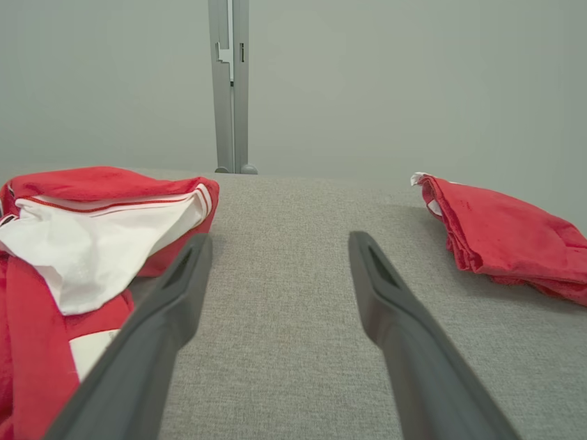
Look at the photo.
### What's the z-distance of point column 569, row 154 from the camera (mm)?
It's roughly 772 mm from the lens.

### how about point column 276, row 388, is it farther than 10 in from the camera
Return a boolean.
false

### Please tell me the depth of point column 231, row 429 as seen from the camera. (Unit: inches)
It's roughly 7.2 in from the lens.

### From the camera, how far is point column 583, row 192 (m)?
It's about 0.829 m away.

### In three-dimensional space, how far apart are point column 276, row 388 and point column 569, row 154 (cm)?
Estimated: 86.9 cm.

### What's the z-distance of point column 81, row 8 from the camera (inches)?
Maybe 22.3 in.

